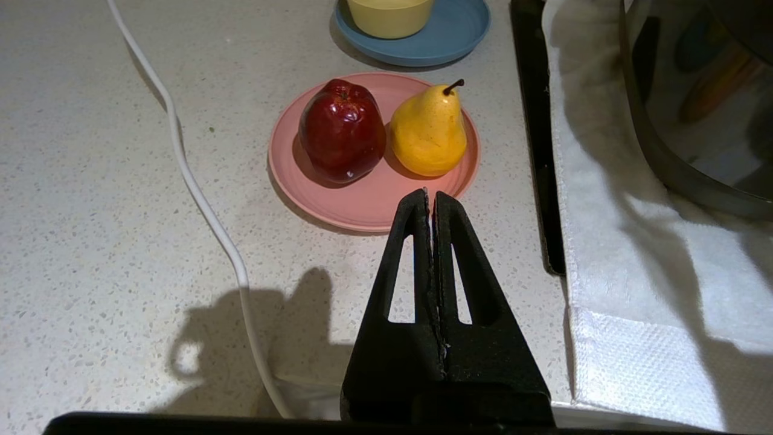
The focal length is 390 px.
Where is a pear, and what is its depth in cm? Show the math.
Position in the image: (427, 121)
Edge pixels: (426, 89), (430, 176)
Size in pixels = √((430 − 426)² + (176 − 89)²) = 87 px
True size ≈ 7.5 cm
Depth = focal length × true size ÷ size in pixels = 390 × 7.5 ÷ 87 = 33.6 cm
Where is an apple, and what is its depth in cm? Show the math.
Position in the image: (342, 133)
Edge pixels: (320, 90), (365, 173)
Size in pixels = √((365 − 320)² + (173 − 90)²) = 94 px
True size ≈ 7.6 cm
Depth = focal length × true size ÷ size in pixels = 390 × 7.6 ÷ 94 = 31.5 cm
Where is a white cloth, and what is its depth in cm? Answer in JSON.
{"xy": [669, 261], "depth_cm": 32.2}
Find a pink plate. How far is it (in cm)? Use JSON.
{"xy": [355, 206], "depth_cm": 34.0}
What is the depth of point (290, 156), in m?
0.358
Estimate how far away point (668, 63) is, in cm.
30.7
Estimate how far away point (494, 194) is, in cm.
35.7
